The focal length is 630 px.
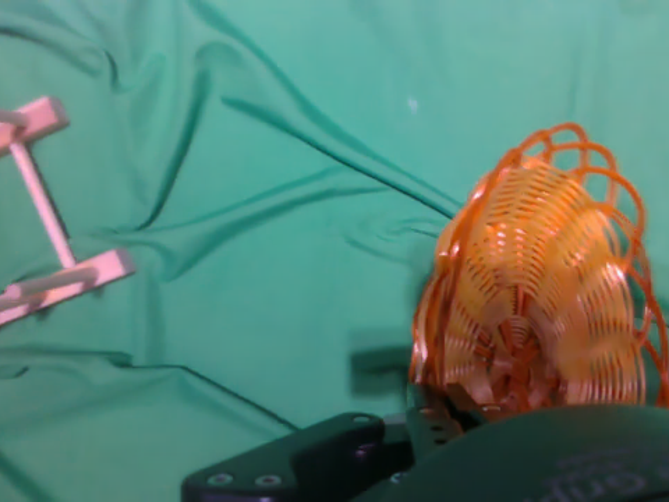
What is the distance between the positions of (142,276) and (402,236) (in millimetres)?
191

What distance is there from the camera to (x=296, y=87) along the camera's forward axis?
0.43 meters

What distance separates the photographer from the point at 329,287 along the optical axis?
44.8 centimetres

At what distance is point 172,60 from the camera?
43.4 cm

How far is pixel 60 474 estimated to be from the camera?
19.12 inches

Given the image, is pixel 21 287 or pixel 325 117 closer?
pixel 21 287

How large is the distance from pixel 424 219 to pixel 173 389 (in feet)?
0.73

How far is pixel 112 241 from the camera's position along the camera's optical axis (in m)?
0.46

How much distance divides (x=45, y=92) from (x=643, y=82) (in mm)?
408

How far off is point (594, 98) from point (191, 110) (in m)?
0.27

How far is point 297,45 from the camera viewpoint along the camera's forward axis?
42.9 cm

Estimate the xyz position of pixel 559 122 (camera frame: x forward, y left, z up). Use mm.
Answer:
(419, -149, 85)

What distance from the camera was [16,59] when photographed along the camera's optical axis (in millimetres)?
450

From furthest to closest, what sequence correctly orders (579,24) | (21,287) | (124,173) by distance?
(124,173)
(579,24)
(21,287)

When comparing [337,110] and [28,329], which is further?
[28,329]

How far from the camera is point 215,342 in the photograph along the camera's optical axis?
0.46 meters

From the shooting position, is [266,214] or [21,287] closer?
[21,287]

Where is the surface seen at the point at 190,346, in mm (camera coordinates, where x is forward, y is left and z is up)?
(464, 107, -71)

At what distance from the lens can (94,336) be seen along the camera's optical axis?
0.47m

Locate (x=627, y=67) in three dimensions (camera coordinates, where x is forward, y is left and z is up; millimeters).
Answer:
(410, -189, 118)

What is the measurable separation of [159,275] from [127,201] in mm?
58

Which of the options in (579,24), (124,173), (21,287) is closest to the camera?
(21,287)

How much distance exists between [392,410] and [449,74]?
23.7 centimetres
